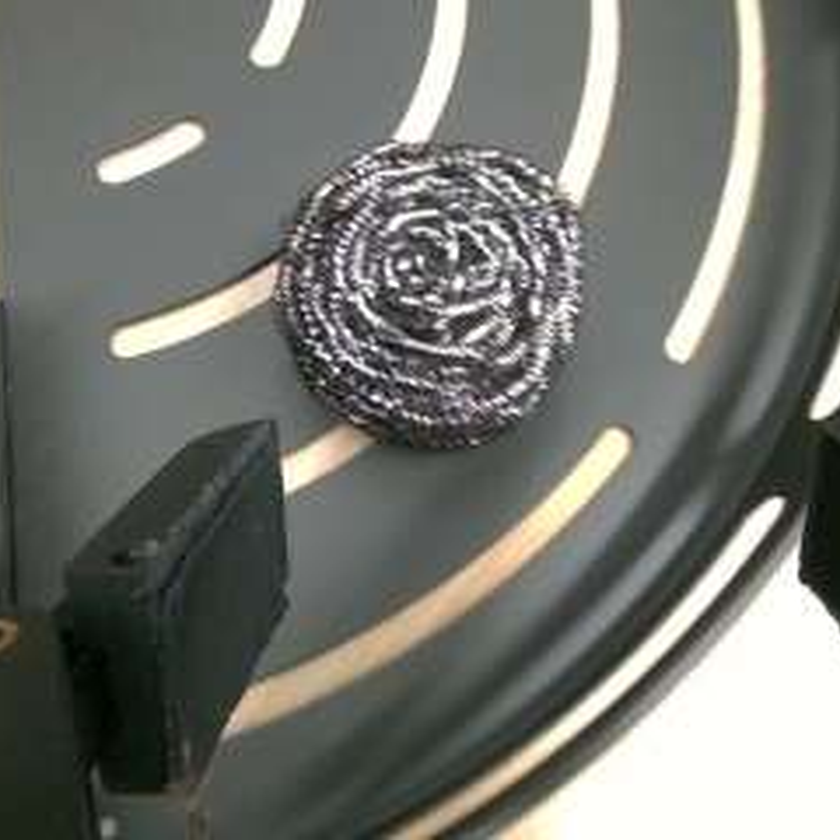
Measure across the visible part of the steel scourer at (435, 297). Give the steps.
True span: about 5.6 cm
Edges: (274, 297), (582, 297)
Span in pixels = 582 - 274 = 308 px
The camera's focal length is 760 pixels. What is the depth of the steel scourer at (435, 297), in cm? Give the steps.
Depth = focal length * true span / span in pixels = 760 * 5.6 / 308 = 13.8 cm
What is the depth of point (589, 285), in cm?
18.0
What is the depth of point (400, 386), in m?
0.132
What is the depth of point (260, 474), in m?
0.091
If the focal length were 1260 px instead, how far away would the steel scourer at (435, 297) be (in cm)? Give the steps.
Depth = focal length * true span / span in pixels = 1260 * 5.6 / 308 = 22.9 cm
